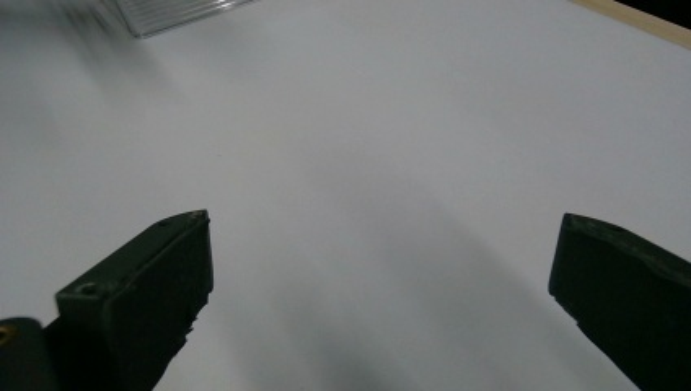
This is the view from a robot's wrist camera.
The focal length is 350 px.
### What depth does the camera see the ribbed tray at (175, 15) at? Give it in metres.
About 0.311 metres from the camera.

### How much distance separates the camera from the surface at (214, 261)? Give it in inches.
The depth is 6.8 inches.

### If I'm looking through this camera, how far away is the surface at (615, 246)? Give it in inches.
The camera is 2.8 inches from the surface at (615, 246).

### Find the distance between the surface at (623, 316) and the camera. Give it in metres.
Maybe 0.071 metres.

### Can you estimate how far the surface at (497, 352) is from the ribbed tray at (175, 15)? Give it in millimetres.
The distance is about 352 millimetres.

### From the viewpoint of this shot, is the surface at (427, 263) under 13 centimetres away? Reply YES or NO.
NO

